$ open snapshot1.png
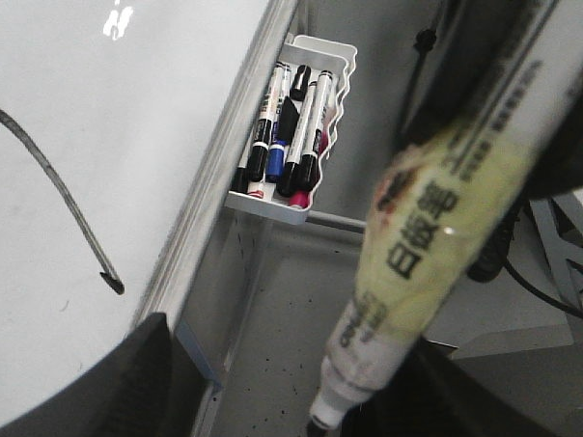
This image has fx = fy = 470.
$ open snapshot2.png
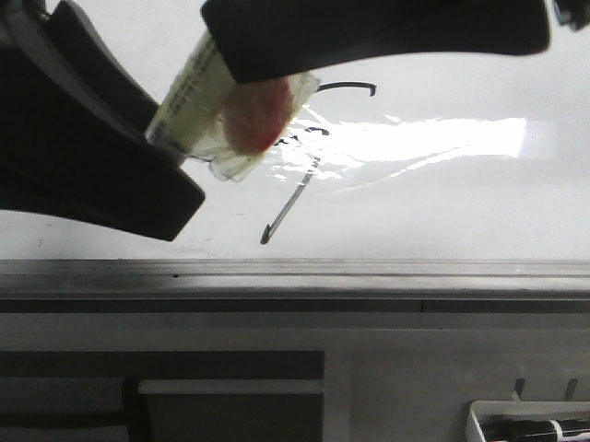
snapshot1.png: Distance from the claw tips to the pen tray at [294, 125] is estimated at 383 millimetres.
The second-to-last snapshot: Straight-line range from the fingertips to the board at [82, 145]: 135 millimetres.
